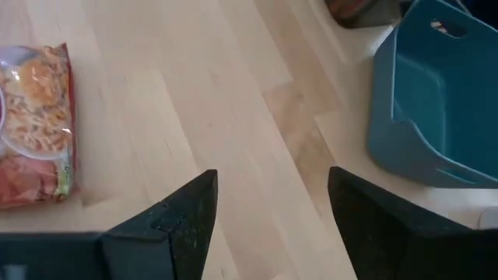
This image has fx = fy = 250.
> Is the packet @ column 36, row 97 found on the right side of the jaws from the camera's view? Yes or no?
No
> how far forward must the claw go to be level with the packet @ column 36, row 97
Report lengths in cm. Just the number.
8.5
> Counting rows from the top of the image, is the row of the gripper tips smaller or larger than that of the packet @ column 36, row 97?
Larger
